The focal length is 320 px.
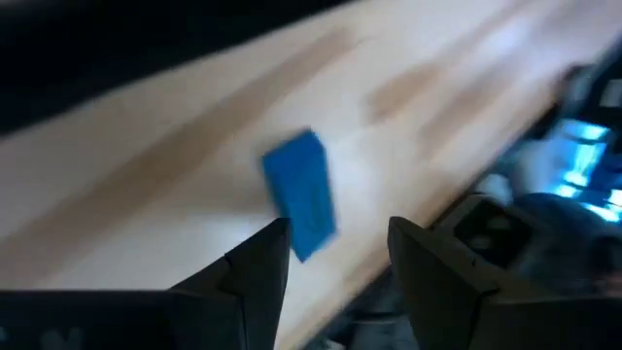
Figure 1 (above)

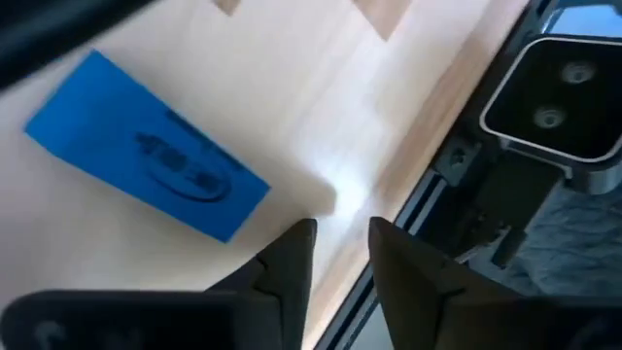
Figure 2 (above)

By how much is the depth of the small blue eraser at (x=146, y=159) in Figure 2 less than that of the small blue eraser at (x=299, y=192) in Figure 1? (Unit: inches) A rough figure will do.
2 inches
